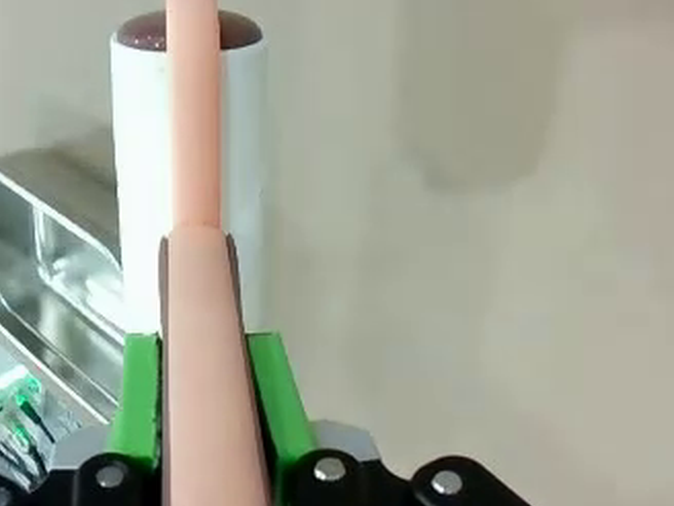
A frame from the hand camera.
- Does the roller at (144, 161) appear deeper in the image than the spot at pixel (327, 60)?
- Nope
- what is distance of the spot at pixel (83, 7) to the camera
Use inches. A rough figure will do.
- 16 inches
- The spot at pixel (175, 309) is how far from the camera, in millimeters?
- 143 millimeters
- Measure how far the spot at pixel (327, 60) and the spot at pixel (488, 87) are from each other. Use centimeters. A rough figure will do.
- 7 centimeters
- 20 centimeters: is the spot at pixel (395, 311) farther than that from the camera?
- Yep
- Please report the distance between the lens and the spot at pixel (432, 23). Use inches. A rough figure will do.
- 11 inches
